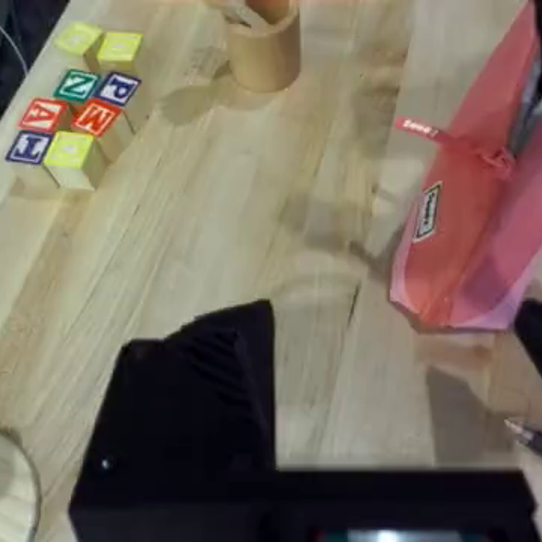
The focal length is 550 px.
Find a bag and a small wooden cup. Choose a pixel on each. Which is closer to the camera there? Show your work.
Bag: pixel (491, 205), depth ≈ 28.4 cm
Small wooden cup: pixel (264, 50), depth ≈ 40.9 cm
Compare the depths: 28.4 < 40.9
Closer to the camera: bag
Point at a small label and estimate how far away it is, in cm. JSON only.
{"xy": [431, 196], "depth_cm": 33.6}
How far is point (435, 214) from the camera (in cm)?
32.1
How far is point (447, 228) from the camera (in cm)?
30.3
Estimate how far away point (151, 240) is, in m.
0.40
